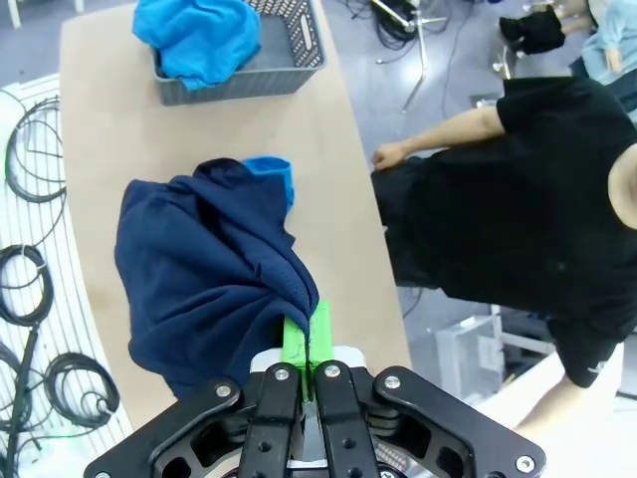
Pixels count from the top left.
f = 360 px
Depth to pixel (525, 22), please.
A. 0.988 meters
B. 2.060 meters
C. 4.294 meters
B.
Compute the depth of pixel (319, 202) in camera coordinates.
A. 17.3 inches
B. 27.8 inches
B.
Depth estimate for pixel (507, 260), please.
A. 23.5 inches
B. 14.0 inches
A.
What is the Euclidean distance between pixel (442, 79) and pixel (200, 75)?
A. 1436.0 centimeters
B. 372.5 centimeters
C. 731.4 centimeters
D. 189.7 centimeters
D.
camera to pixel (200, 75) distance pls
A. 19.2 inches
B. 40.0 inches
A.
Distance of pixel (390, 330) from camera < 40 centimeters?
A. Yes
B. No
B.
